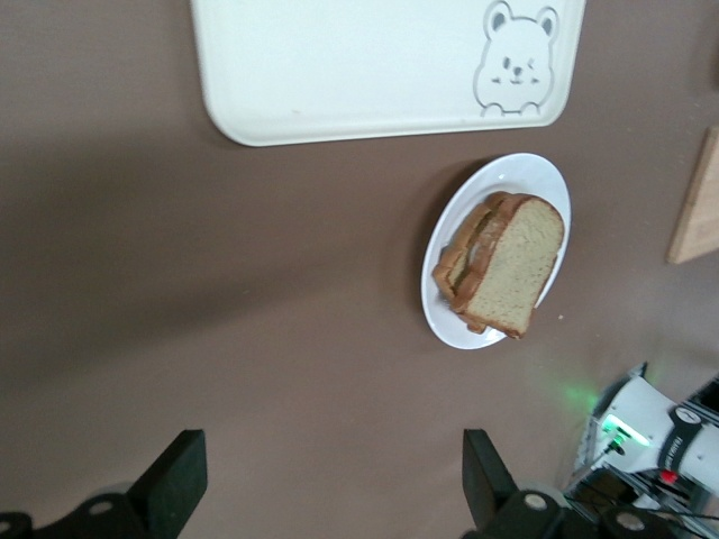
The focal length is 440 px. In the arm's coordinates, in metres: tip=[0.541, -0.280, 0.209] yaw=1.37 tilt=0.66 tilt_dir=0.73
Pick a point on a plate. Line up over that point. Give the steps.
Plate: pixel (518, 173)
Going straight down, the gripper lands at: (200, 255)
Offset right in the image ≈ 0.319 m
Offset up in the image ≈ 0.020 m
Image right, in the arm's axes = (cos(yaw), sin(yaw)) = (cos(1.37), sin(1.37)) = (0.199, 0.980)
Image up, in the arm's axes = (-sin(yaw), cos(yaw)) = (-0.980, 0.199)
Move = offset right × image right + offset up × image up = 0.319 × (0.199, 0.980) + 0.020 × (-0.980, 0.199) = (0.044, 0.317) m
Target = tip + move = (0.541, -0.280) + (0.044, 0.317) = (0.585, 0.037) m
Length of the move = √(0.044² + 0.317²) = 0.320 m
Lined up to begin with (within 0.02 m)? 0.320 ≥ 0.02, so no
